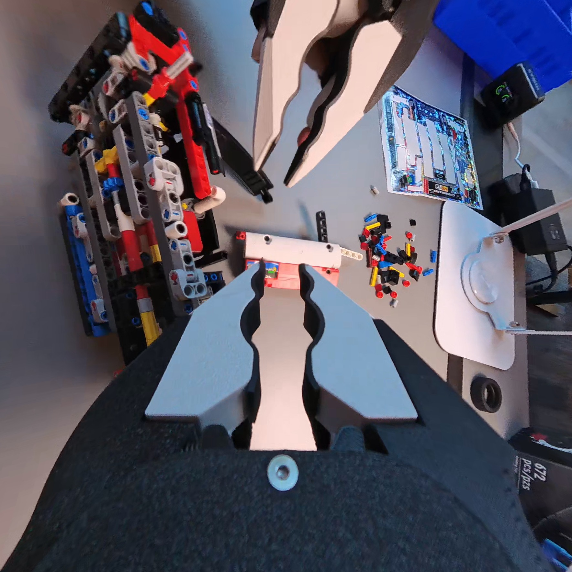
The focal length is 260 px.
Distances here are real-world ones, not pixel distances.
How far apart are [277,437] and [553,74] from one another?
29.59 inches

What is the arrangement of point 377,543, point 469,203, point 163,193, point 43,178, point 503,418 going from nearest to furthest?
point 377,543
point 163,193
point 43,178
point 503,418
point 469,203

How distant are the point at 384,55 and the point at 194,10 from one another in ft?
0.795

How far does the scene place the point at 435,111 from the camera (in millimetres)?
414

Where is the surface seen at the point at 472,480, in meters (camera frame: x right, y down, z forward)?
(0.037, 0.039, 0.052)

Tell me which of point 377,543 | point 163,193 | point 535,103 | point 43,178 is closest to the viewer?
point 377,543

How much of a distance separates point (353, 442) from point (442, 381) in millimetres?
33

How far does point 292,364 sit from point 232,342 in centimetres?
17.6

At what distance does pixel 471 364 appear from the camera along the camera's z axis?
35.0cm

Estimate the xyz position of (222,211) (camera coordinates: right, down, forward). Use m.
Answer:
(-0.061, -0.070, 0.247)

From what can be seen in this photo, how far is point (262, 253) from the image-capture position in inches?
9.37

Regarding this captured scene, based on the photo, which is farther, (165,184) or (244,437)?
(244,437)

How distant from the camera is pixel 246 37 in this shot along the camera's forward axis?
293mm

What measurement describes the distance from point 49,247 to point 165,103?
13.3cm

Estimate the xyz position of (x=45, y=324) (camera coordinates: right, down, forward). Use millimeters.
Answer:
(-168, 27, 180)

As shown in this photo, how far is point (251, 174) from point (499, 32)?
0.540m

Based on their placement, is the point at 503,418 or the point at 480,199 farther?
the point at 480,199

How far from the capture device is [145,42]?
14.0 cm

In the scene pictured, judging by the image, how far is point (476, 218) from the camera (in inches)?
15.95

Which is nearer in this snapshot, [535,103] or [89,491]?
[89,491]

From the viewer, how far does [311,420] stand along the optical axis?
24.4 centimetres

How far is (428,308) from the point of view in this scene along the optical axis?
335mm

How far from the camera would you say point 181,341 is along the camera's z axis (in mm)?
84
